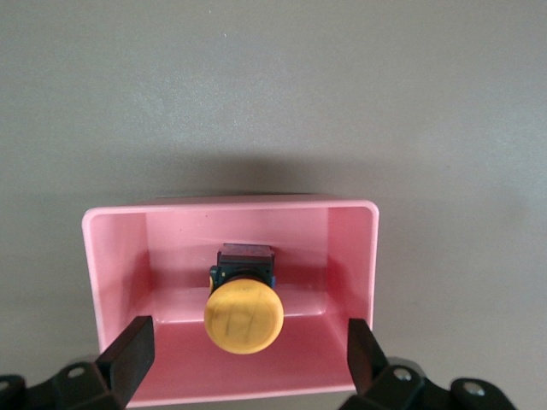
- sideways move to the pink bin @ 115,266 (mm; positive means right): -76
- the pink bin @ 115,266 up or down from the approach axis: up
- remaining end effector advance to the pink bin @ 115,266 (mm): 20
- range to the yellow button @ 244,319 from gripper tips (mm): 7
